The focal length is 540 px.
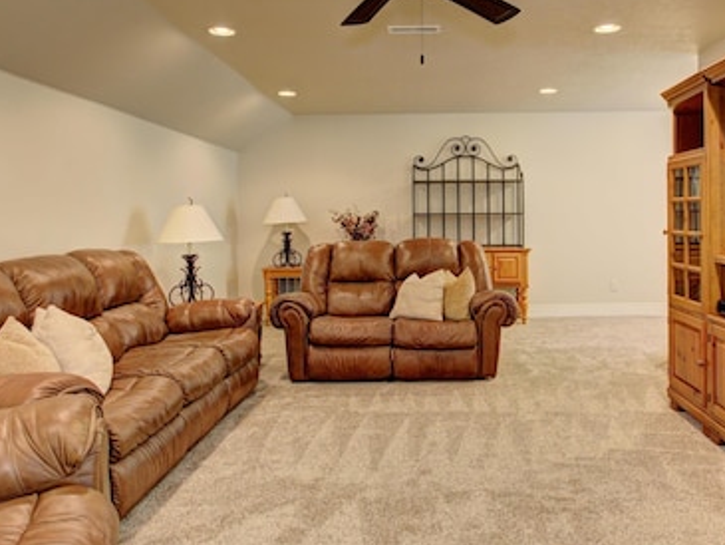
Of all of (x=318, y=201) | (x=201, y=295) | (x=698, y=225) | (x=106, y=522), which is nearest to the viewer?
(x=106, y=522)

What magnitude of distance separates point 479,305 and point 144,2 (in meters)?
3.00

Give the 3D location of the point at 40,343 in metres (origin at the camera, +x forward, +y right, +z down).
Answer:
(2.65, -1.42, 0.30)

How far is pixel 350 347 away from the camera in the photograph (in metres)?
4.20

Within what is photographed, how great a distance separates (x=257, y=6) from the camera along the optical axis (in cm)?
325

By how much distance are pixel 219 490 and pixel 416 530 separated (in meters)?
0.97

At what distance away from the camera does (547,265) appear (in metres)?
6.56

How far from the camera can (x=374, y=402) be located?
12.4 ft

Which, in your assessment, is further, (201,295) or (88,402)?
(201,295)

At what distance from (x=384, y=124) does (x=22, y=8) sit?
4339 mm

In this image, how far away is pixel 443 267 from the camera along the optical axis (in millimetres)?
4623

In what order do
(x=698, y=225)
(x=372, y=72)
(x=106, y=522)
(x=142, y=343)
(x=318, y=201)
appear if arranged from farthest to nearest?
(x=318, y=201) → (x=372, y=72) → (x=142, y=343) → (x=698, y=225) → (x=106, y=522)

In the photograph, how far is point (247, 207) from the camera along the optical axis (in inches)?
275

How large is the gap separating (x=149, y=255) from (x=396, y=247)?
2.16 metres

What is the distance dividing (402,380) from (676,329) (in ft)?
6.45

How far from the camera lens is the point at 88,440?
181 centimetres

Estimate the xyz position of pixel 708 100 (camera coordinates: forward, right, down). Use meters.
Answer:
(2.78, 1.95, -0.97)

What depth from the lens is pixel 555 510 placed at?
2.33 meters

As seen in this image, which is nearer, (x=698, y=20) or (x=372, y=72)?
(x=698, y=20)

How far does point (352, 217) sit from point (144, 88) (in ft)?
9.74

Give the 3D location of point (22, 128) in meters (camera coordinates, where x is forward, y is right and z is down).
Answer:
(3.49, -2.05, -0.90)

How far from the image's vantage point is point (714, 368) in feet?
9.37

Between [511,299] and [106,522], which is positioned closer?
[106,522]
